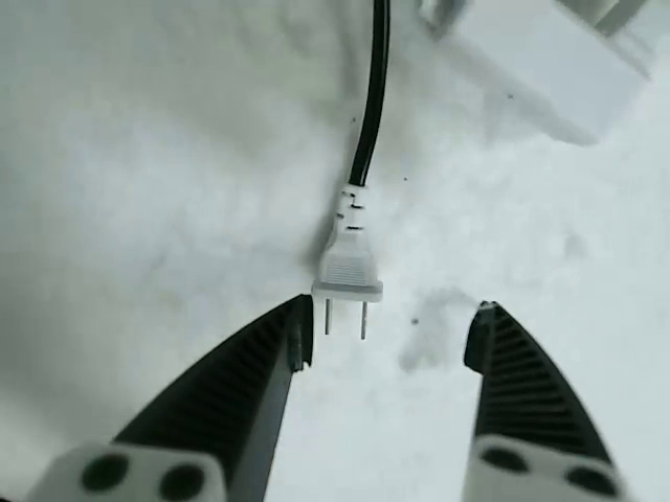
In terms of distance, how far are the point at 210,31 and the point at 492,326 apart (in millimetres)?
110

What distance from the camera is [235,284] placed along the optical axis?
0.17 meters

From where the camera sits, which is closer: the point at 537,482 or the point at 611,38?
the point at 537,482

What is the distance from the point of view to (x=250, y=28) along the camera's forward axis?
0.435 feet

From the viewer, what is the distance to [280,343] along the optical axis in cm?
11.4

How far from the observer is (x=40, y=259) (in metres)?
0.16

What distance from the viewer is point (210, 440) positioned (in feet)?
0.27

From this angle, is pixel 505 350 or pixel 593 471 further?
pixel 505 350

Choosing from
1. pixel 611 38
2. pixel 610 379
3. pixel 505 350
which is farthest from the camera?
pixel 610 379

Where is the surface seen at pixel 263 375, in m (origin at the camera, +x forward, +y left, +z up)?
(0.102, 0.018, -0.027)

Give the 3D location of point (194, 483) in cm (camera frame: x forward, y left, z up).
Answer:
(7.2, 2.3, -3.5)

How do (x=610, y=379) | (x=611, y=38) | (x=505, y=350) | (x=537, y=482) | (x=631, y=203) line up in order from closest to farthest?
(x=537, y=482) → (x=505, y=350) → (x=611, y=38) → (x=631, y=203) → (x=610, y=379)

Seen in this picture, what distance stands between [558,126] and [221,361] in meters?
0.11

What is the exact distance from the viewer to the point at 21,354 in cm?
18.1

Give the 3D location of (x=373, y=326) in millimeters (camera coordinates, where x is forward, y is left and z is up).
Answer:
(175, -10, -28)

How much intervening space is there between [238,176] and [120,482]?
0.10 metres

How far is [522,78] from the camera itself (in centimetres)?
12.0

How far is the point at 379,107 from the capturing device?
0.451 ft

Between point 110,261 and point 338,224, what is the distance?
3.16 inches

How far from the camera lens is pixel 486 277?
16.6cm

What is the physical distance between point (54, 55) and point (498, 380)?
5.77 inches

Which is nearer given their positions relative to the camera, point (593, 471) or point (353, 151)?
point (593, 471)

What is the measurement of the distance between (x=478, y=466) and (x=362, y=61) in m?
0.11
